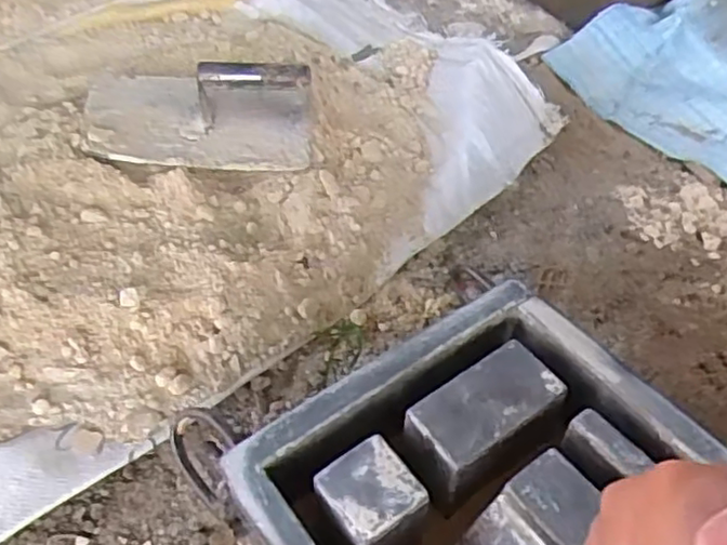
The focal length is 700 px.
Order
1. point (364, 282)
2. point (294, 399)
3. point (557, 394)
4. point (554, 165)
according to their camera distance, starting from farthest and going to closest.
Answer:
1. point (554, 165)
2. point (364, 282)
3. point (294, 399)
4. point (557, 394)

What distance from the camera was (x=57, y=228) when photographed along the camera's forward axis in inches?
24.12

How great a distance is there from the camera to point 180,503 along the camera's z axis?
1.627 ft

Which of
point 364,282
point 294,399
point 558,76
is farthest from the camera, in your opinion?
point 558,76

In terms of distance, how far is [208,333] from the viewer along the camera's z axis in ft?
1.875

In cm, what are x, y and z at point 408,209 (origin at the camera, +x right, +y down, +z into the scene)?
(4.5, -6.3, 69.7)

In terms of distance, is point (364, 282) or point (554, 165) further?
point (554, 165)

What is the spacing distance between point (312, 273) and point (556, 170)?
0.332 metres

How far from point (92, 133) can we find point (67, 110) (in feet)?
0.198

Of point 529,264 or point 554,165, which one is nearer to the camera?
point 529,264

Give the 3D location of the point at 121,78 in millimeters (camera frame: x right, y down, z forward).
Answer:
(-252, -203, 728)

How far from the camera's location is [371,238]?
0.656m

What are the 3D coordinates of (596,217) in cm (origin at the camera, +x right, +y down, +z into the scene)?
(24.4, -5.7, 73.1)

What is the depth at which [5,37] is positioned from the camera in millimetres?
793

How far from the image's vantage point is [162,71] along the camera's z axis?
2.525 ft

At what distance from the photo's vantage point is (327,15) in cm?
90.6

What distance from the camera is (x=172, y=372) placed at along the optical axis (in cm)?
54.7

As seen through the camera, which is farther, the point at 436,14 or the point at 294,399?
the point at 436,14

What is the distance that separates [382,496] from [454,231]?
357 millimetres

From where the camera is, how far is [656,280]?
2.213 ft

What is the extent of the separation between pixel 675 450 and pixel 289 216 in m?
0.383

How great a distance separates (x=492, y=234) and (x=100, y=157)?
38.7 centimetres

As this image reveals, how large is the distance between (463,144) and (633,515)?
1.842 feet
